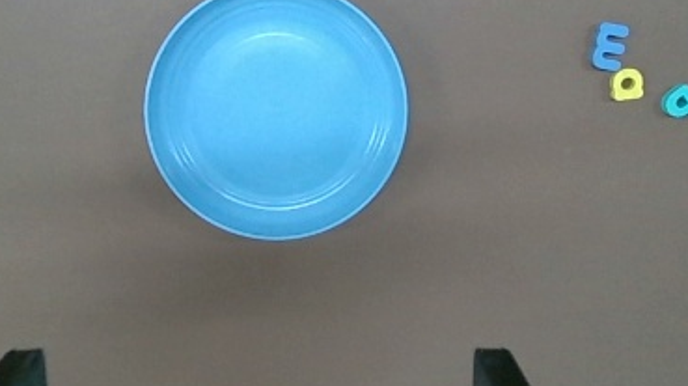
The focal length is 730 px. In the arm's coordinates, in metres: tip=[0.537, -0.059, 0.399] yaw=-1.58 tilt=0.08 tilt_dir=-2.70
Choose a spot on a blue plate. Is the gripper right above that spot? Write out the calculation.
Blue plate: pixel (275, 94)
Spot straight below the gripper: (277, 91)
Gap right in the image ≈ -0.002 m
Gap up in the image ≈ -0.002 m
Image right, in the arm's axes = (cos(yaw), sin(yaw)) = (cos(-1.58), sin(-1.58)) = (-0.009, -1.000)
Image up, in the arm's axes = (-sin(yaw), cos(yaw)) = (1.000, -0.009)
Move = gap right × image right + gap up × image up = -0.002 × (-0.009, -1.000) + (-0.002) × (1.000, -0.009) = (-0.002, 0.002) m
Target = tip + move = (0.537, -0.059) + (-0.002, 0.002) = (0.535, -0.057) m
Length of the move = √((-0.002)² + 0.002²) = 0.003 m
Lined up (within 0.02 m)? 0.003 < 0.02, so yes
